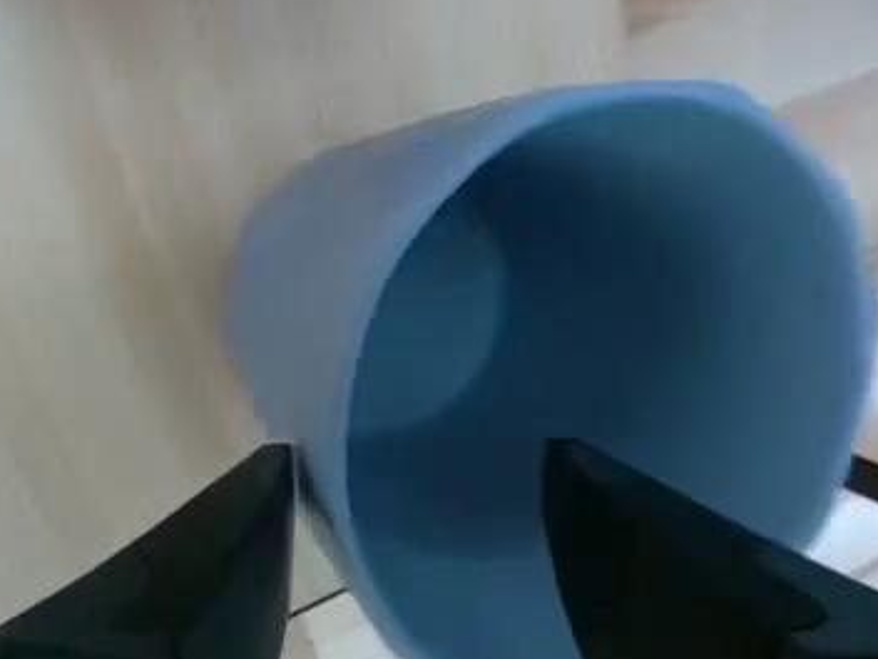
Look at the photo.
Input: What is the blue mug's position relative to the fingertips, in the tool frame? A rough figure will do.
Output: 2 inches right; 0 inches up; 3 inches forward.
